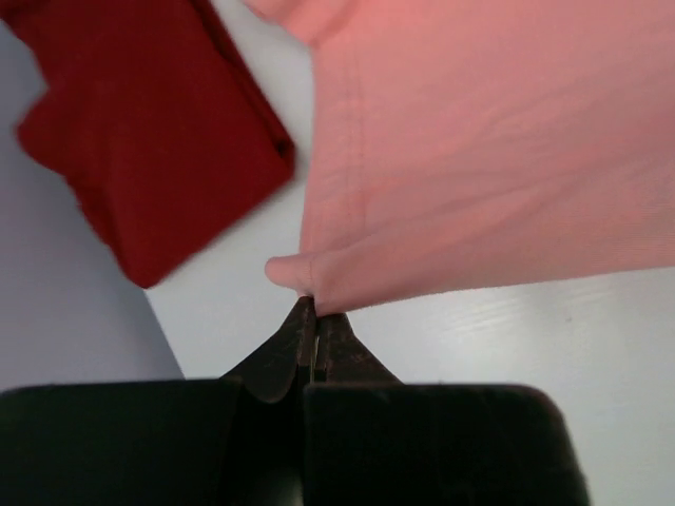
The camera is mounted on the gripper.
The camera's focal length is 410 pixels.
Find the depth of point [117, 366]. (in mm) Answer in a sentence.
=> From where the picture was taken, point [117, 366] is about 398mm away.
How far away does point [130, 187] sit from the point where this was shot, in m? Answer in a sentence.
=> Looking through the camera, point [130, 187] is about 0.349m away.
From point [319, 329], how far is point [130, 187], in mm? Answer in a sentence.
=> The actual distance between point [319, 329] and point [130, 187] is close to 307mm.
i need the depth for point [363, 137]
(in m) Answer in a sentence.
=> Looking through the camera, point [363, 137] is about 0.277m away.
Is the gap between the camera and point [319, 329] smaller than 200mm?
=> Yes
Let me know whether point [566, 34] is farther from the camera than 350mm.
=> No
